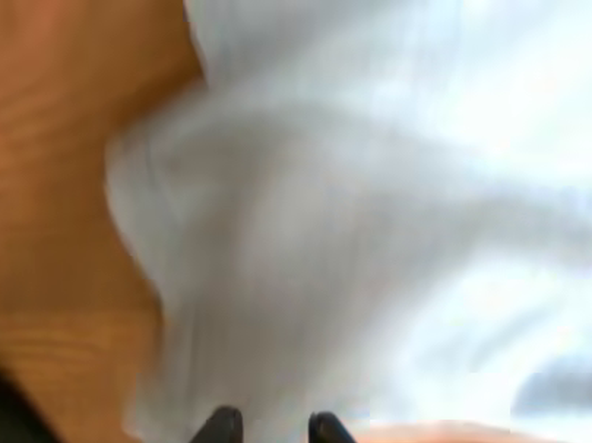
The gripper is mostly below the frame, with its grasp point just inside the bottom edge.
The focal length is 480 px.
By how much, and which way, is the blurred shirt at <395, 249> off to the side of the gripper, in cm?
About 4.6 cm to the right, I think.
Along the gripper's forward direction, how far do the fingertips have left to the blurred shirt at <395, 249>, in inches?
The blurred shirt at <395, 249> is 3.8 in ahead.
